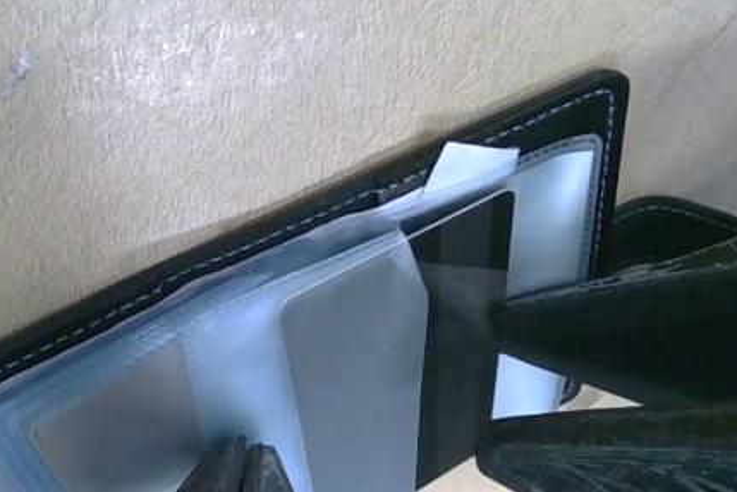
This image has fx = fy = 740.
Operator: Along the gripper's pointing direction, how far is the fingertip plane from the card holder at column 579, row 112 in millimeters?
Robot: 49 millimeters
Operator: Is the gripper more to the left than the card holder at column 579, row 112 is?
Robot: yep
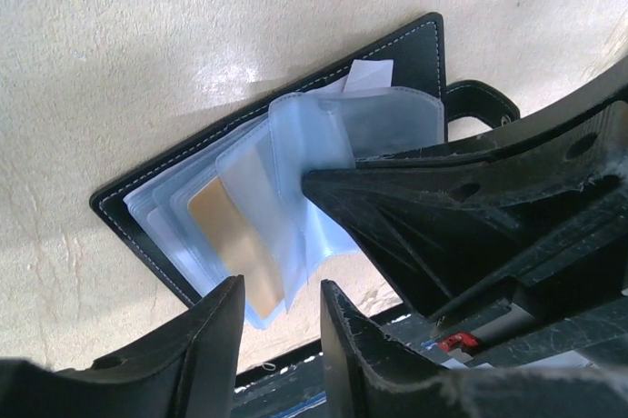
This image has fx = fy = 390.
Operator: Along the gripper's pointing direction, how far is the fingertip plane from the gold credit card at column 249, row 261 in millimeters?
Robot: 22 millimeters
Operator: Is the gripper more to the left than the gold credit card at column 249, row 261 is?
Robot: nope
